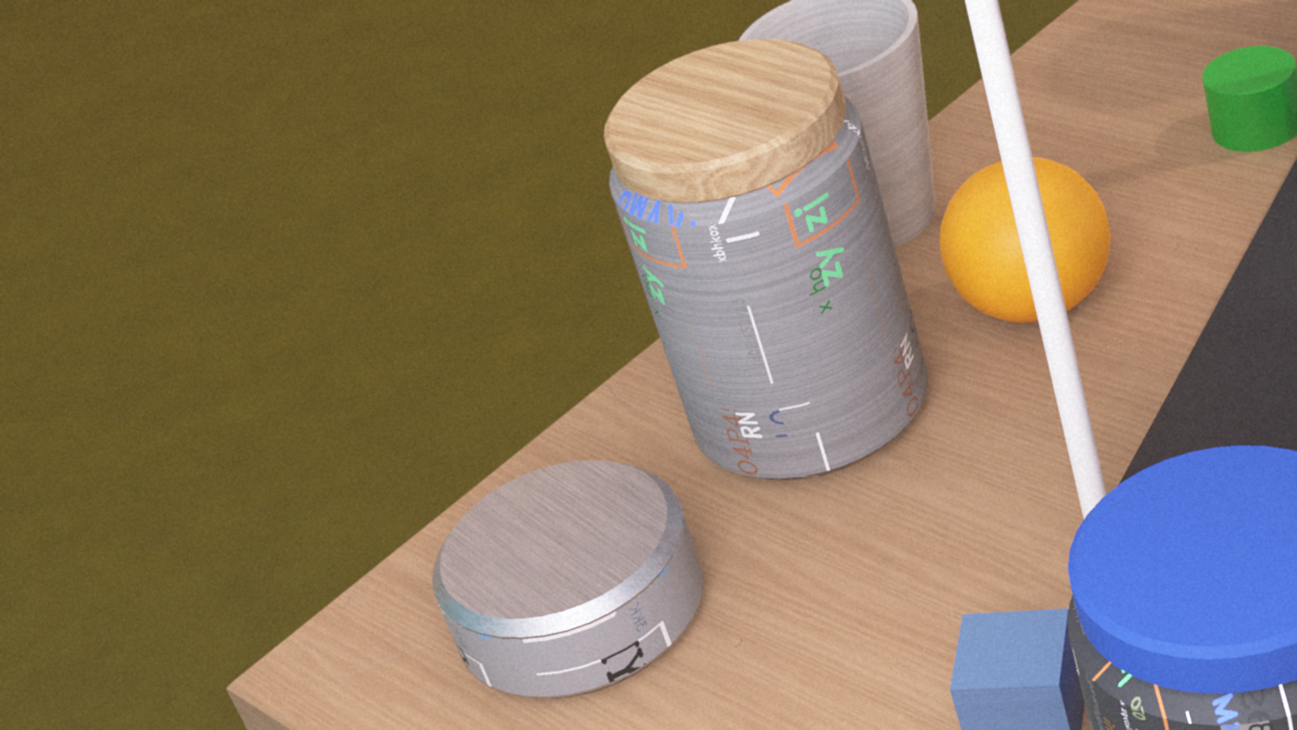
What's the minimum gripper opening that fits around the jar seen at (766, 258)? 0.083 m
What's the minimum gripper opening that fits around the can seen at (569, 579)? 0.082 m
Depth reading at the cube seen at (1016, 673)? 0.698 m
